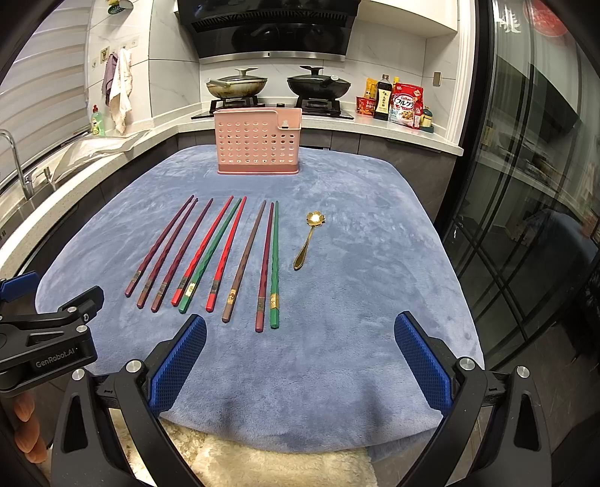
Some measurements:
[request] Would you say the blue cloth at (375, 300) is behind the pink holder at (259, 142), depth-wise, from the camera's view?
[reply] no
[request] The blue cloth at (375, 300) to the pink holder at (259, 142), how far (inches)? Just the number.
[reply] 15.1
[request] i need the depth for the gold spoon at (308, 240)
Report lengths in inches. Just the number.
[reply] 12.9
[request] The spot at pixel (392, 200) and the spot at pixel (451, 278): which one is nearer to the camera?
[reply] spot at pixel (451, 278)
